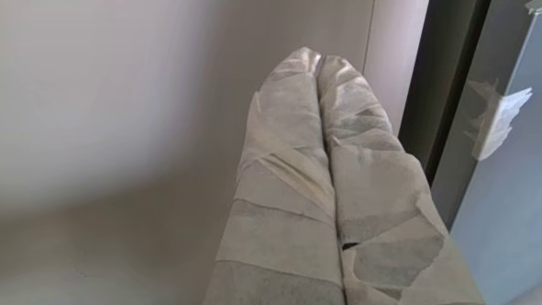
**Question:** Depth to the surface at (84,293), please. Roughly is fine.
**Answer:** Roughly 61 cm from the viewpoint.

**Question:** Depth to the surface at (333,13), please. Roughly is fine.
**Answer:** Roughly 50 cm from the viewpoint.

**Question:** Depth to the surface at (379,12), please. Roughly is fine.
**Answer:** Roughly 53 cm from the viewpoint.

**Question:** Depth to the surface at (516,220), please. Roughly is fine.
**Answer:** Roughly 83 cm from the viewpoint.

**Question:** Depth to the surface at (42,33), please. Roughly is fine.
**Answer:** Roughly 38 cm from the viewpoint.

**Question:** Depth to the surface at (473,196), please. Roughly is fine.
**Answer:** Roughly 69 cm from the viewpoint.

